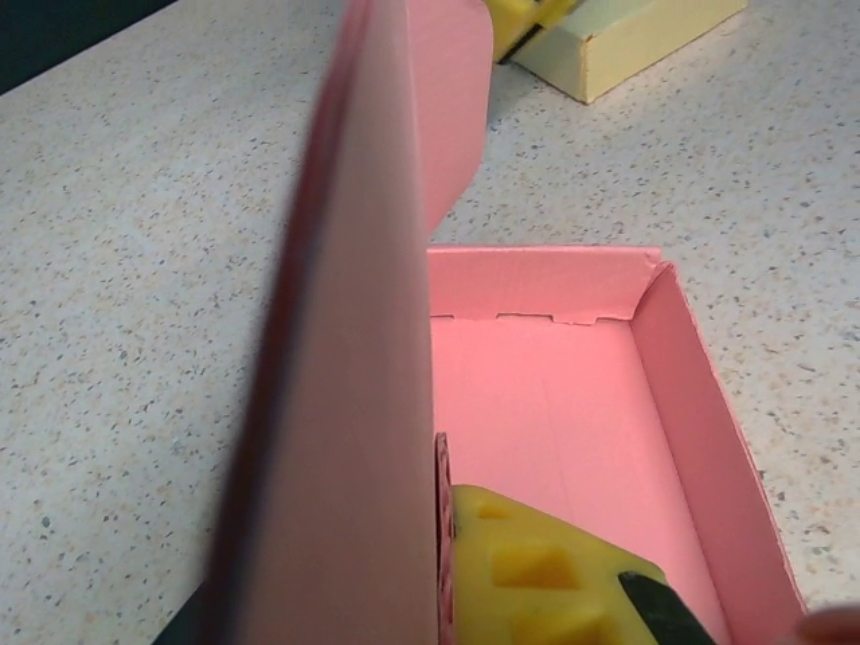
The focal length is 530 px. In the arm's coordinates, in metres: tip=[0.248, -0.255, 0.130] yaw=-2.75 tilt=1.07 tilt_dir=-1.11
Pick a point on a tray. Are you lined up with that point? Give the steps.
Tray: at (551, 403)
Going straight down, the gripper lands at: (479, 597)
Error right in the image ≈ 0.033 m
Error up in the image ≈ 0.070 m
Image right, in the arm's axes = (cos(yaw), sin(yaw)) = (cos(-2.75), sin(-2.75)) = (-0.924, -0.382)
Image up, in the arm's axes = (-sin(yaw), cos(yaw)) = (0.382, -0.924)
Move = error right · image right + error up · image up = 0.033 · (-0.924, -0.382) + 0.070 · (0.382, -0.924) = (-0.004, -0.077) m
New position = tip + move = (0.248, -0.255) + (-0.004, -0.077) = (0.244, -0.332) m
Length of the move = √((-0.004)² + (-0.077)²) = 0.077 m
Lined up (within 0.02 m)? 0.077 ≥ 0.02, so no
